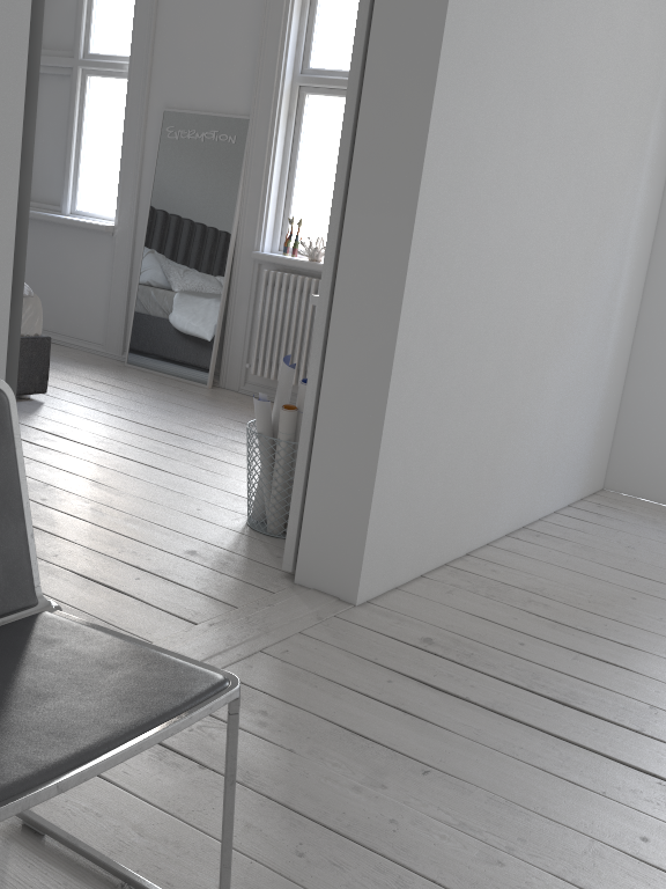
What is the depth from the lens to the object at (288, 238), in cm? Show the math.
Edges: (292, 217), (284, 255)
Actual size across the line of sight ≈ 21.5 cm
Size in pixels = √((292 − 284)² + (255 − 217)²) = 39 px
Focal length ≈ 1030 px
Distance from the camera = focal length × actual size / size in pixels = 1030 × 21.5 / 39 = 567.8 cm
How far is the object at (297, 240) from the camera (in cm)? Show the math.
Edges: (298, 220), (294, 257)
Actual size across the line of sight ≈ 20.9 cm
Size in pixels = √((298 − 294)² + (257 − 220)²) = 37 px
Distance from the camera = focal length × actual size / size in pixels = 1030 × 20.9 / 37 = 581.8 cm
